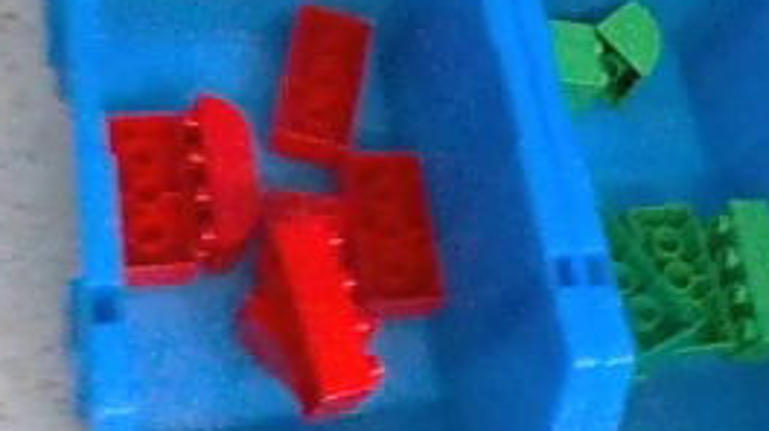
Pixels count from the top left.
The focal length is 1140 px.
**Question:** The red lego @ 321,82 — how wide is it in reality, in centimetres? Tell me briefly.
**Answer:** The estimated width of the red lego @ 321,82 is 3.2 centimetres.

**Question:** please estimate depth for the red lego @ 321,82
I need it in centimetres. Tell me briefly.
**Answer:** The red lego @ 321,82 lies at roughly 47.1 centimetres from the camera.

